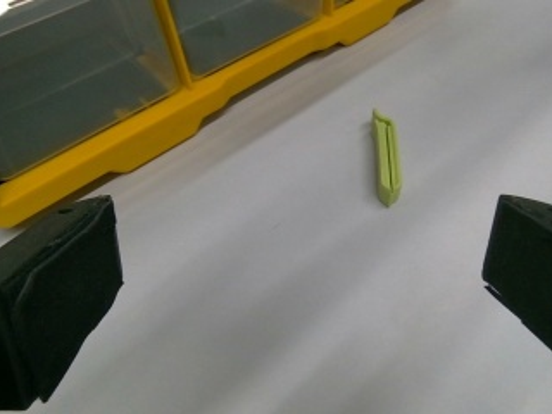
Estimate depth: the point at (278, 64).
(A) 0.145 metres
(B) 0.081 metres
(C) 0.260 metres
C
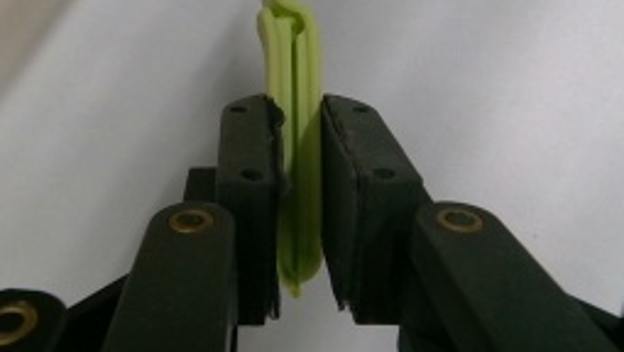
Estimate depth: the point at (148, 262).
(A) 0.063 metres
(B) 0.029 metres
A
